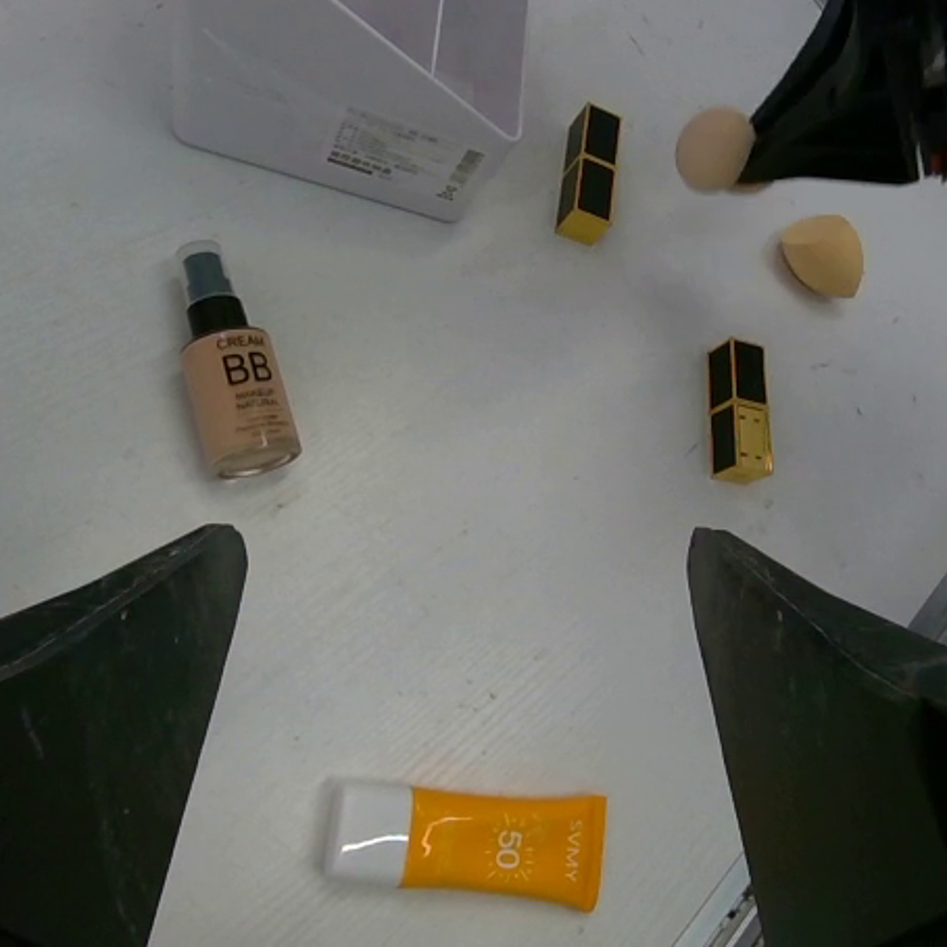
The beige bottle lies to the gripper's left.
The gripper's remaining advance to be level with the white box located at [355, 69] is 23.5 cm.
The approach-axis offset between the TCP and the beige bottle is 12.9 cm.
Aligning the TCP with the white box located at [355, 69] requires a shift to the left.
